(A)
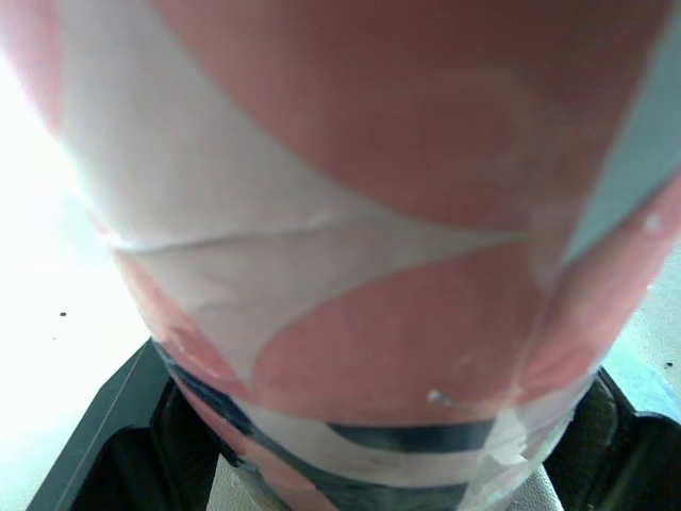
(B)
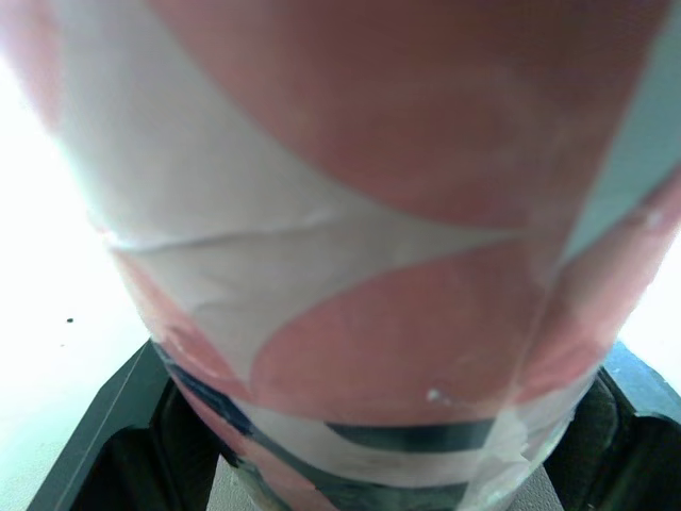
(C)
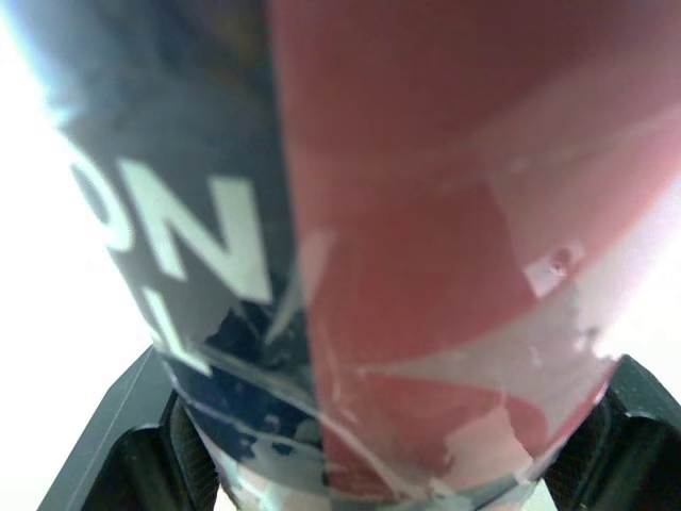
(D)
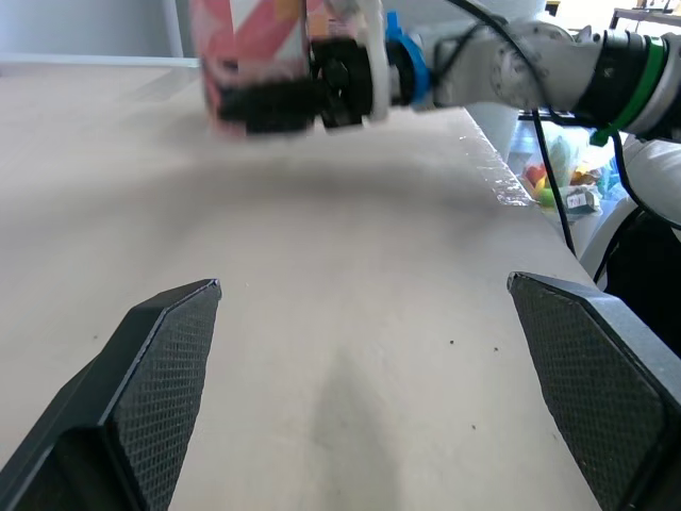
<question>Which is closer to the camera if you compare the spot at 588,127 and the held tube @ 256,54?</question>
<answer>held tube @ 256,54</answer>
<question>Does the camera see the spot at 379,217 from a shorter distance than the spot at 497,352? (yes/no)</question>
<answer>no</answer>
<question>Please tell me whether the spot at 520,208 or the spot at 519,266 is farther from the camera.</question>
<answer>spot at 520,208</answer>
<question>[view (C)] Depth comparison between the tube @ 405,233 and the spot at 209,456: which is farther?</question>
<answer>spot at 209,456</answer>
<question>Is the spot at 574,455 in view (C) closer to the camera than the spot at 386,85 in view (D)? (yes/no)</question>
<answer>yes</answer>
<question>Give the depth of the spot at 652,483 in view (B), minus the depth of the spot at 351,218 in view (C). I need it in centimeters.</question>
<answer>2.0</answer>
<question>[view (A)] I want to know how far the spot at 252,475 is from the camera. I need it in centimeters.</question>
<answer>6.5</answer>
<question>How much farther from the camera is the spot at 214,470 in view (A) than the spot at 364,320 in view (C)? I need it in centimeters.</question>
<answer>3.2</answer>
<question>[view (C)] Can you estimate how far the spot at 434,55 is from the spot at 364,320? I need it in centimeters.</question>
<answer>2.6</answer>
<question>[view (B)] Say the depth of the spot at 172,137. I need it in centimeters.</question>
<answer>4.7</answer>
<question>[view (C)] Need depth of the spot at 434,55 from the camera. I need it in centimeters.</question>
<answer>3.5</answer>
